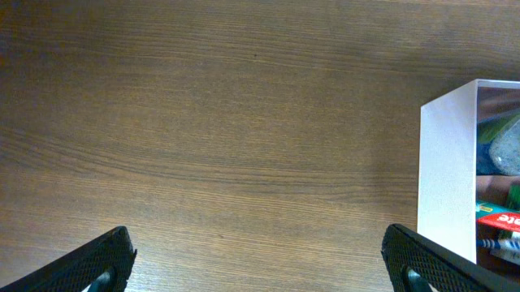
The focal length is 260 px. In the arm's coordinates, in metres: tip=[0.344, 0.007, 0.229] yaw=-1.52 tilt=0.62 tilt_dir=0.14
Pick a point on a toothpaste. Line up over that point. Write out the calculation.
Toothpaste: at (496, 216)
Spot straight below the gripper: (271, 204)
Error right in the image ≈ 0.247 m
Error up in the image ≈ -0.010 m
Image right, in the arm's axes = (cos(yaw), sin(yaw)) = (cos(-1.52), sin(-1.52)) = (0.051, -0.999)
Image up, in the arm's axes = (-sin(yaw), cos(yaw)) = (0.999, 0.051)
Move = error right · image right + error up · image up = 0.247 · (0.051, -0.999) + (-0.010) · (0.999, 0.051) = (0.003, -0.247) m
Goal = tip + move = (0.344, 0.007) + (0.003, -0.247) = (0.347, -0.240) m
Distance to move = √(0.003² + (-0.247)²) = 0.247 m
Lined up before moving (within 0.02 m)? 0.247 ≥ 0.02, so no
